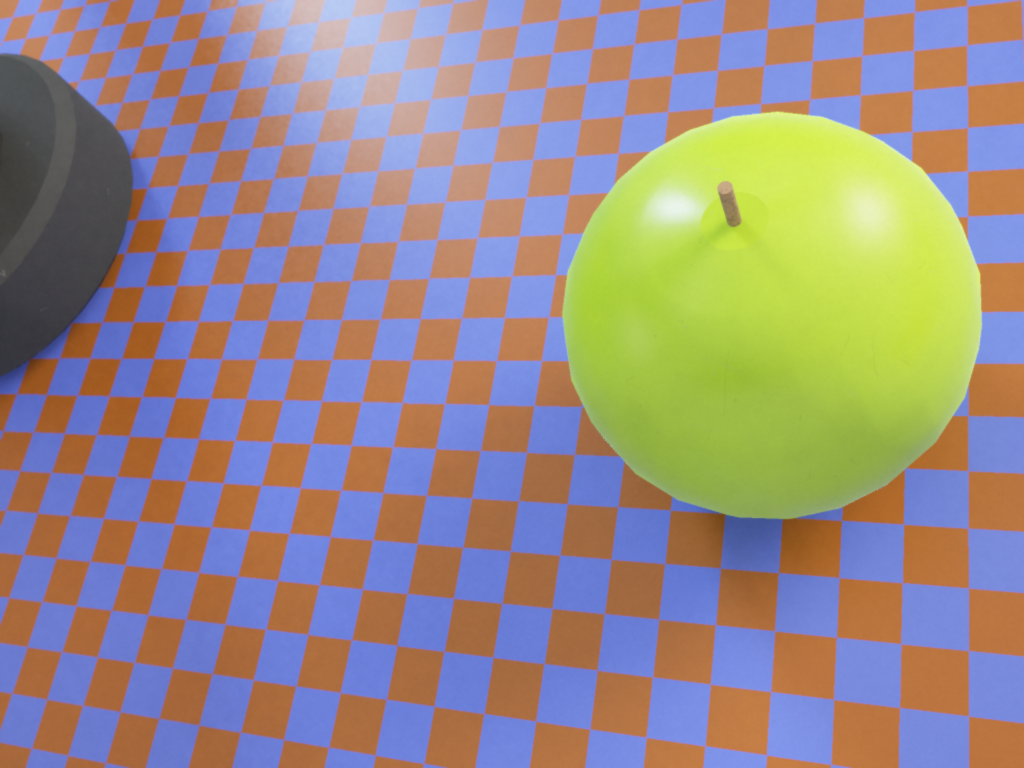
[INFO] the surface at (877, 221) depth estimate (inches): 6.8
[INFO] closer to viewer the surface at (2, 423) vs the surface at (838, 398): surface at (838, 398)
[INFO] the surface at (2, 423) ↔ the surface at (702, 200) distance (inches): 9.6
